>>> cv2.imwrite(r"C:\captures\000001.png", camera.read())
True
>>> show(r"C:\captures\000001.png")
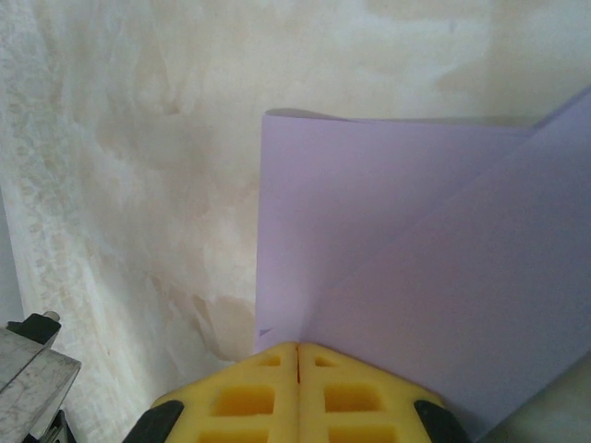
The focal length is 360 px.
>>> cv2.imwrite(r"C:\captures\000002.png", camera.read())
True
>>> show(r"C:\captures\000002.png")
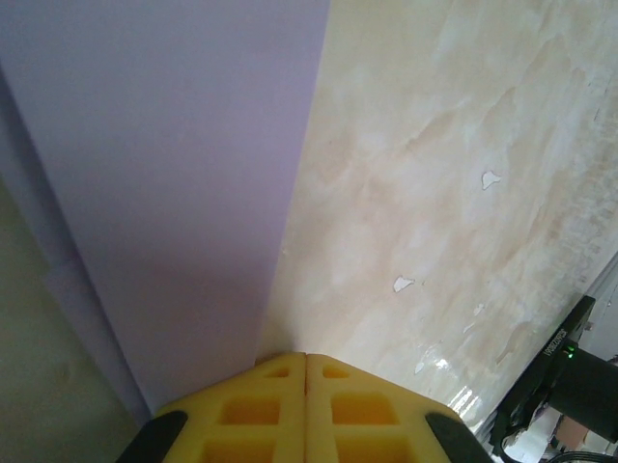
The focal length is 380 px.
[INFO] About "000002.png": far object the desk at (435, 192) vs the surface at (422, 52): The desk at (435, 192).
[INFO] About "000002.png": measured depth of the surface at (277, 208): 74 mm.
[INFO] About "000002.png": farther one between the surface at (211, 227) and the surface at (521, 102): The surface at (521, 102).
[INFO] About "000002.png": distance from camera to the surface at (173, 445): 55 mm.
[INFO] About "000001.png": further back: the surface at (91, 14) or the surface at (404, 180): The surface at (91, 14).
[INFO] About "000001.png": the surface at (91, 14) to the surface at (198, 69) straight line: 91 mm.
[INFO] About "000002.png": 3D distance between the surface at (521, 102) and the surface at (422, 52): 66 mm.
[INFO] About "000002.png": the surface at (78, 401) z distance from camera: 61 mm.
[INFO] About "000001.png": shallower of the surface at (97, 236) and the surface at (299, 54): The surface at (299, 54).
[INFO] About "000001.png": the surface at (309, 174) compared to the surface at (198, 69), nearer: The surface at (309, 174).
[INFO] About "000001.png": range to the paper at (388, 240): 72 mm.
